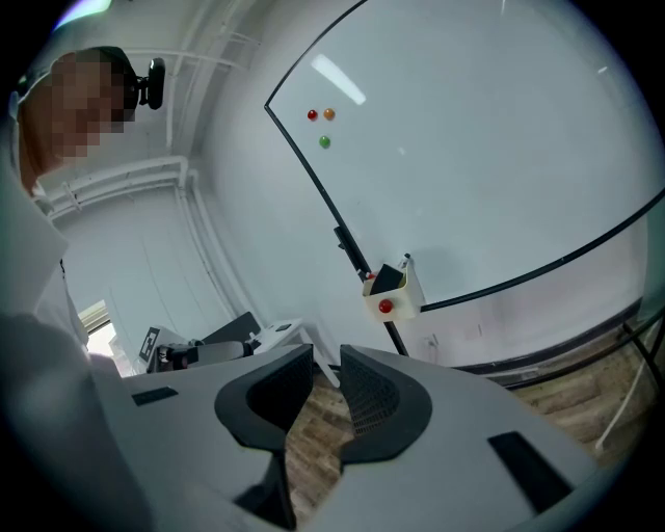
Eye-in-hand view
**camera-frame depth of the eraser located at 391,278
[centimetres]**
I'd estimate 32.8cm.

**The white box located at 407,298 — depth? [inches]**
12.0in from the camera.

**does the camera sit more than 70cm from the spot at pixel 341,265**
yes

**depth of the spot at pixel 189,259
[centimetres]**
127.6cm.

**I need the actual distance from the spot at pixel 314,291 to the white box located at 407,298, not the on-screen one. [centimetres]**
The distance is about 94.0cm.

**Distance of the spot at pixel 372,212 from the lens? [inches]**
It's about 14.9in away.

